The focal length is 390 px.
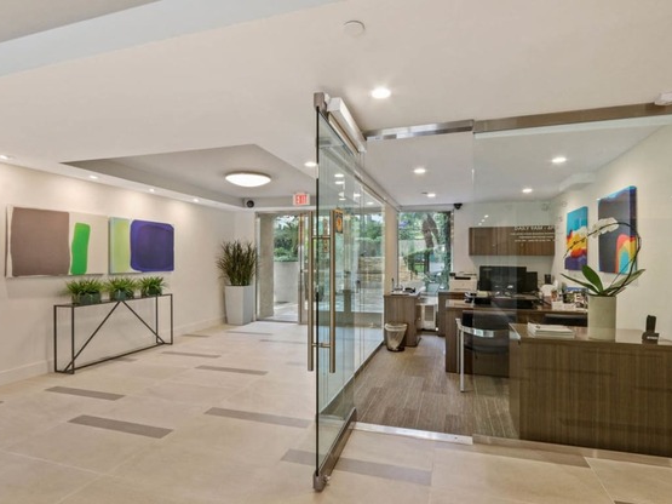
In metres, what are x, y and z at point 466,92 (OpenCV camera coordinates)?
(0.85, -1.04, 2.56)

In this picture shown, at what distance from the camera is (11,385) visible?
4231 millimetres

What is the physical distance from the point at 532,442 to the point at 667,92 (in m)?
2.60

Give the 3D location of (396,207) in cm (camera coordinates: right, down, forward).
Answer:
(129, -95, 838)

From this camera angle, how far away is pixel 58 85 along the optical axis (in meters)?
2.37

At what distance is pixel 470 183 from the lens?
6.03m

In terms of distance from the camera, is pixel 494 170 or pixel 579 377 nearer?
pixel 579 377

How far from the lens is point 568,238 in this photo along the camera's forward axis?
3.92 metres

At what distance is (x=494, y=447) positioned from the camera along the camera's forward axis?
9.85 feet

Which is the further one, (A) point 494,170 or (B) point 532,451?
(A) point 494,170

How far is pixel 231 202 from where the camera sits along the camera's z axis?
784 centimetres

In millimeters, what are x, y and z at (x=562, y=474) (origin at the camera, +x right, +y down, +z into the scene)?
(1507, 1481, 2630)

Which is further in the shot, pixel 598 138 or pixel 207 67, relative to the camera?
pixel 598 138

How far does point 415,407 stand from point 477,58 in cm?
309

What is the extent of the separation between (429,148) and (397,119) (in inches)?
43.0

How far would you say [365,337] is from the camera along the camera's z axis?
17.5 ft

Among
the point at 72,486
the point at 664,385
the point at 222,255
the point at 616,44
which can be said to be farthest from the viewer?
the point at 222,255

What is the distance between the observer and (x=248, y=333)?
24.0 feet

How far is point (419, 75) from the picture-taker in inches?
91.0

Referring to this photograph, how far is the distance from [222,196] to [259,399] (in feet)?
15.4

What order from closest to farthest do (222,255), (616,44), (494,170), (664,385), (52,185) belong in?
(616,44), (664,385), (494,170), (52,185), (222,255)

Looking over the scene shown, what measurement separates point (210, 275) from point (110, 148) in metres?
4.54

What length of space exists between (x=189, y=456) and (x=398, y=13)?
3.06 metres
